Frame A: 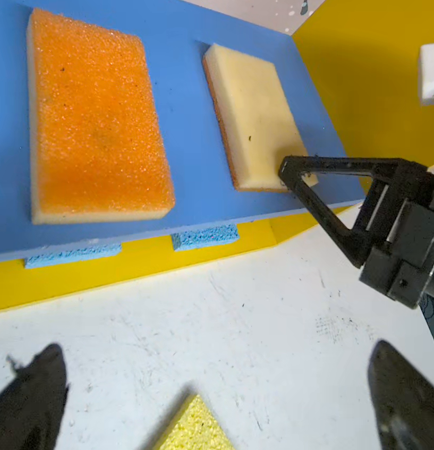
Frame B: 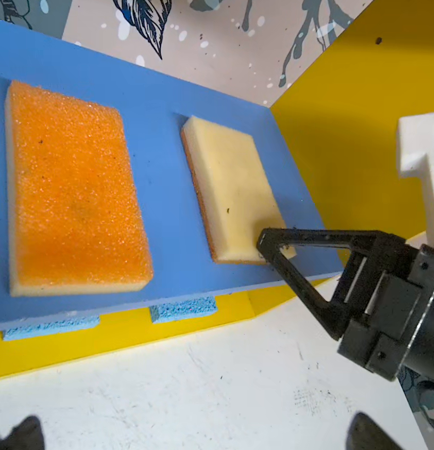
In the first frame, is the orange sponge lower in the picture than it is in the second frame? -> no
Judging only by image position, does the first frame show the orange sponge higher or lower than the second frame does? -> higher
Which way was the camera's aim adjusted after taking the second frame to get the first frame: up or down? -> down
